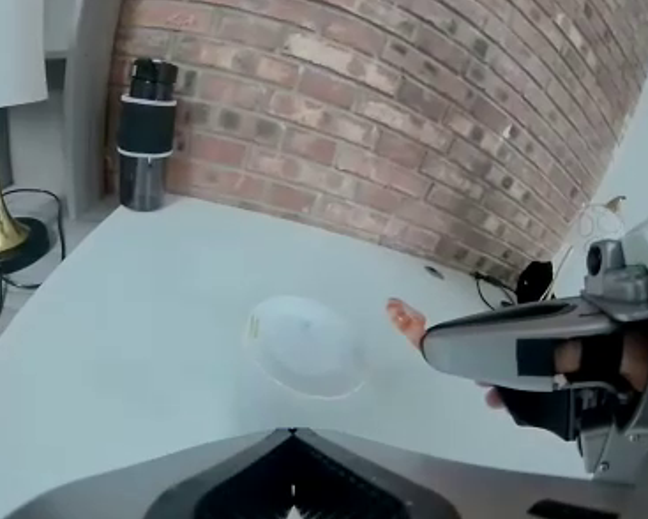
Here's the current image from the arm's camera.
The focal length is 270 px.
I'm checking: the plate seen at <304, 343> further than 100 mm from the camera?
yes

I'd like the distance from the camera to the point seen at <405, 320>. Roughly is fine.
167 mm

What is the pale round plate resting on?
The plate is on the white table.

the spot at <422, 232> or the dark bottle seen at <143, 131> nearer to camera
the dark bottle seen at <143, 131>

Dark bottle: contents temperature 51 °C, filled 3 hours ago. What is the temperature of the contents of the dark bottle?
The contents of the dark bottle are at 51 °C.

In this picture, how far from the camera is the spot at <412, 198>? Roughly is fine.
637 mm

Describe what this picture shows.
A white table against a brick wall holds a pale round plate and a dark bottle, with a hand and a grey mechanical device reaching in from the right.

